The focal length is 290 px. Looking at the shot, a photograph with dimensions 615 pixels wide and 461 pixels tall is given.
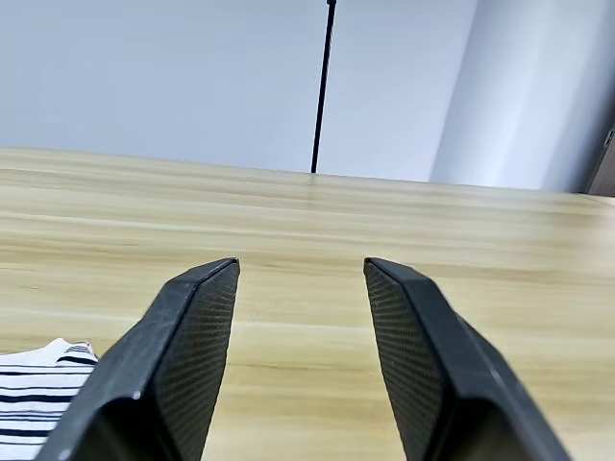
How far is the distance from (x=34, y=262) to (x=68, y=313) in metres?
0.121

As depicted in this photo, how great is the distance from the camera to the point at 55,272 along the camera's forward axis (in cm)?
29.2

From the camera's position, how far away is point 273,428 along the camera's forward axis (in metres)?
0.164

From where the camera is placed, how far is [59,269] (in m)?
0.296

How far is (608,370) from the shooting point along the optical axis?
0.221 meters

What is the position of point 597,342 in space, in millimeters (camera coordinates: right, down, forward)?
(256, 83, 253)

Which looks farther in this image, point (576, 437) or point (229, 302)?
point (576, 437)

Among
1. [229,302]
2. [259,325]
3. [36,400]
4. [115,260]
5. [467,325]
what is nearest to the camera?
[467,325]

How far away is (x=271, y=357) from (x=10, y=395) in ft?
0.508

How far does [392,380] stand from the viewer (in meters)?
0.077

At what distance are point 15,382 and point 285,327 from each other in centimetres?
17.4

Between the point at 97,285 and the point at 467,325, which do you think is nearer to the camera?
the point at 467,325

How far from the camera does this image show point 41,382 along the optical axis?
17.2cm

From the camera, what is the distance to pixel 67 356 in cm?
18.7

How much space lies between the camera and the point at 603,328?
272mm

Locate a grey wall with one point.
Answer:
(193, 77)

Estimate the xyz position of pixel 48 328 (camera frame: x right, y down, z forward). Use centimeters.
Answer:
(-19.4, 6.1, 21.8)

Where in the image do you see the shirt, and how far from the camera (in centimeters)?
(37, 402), 16.2 centimeters

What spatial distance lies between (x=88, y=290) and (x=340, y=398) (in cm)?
24.3
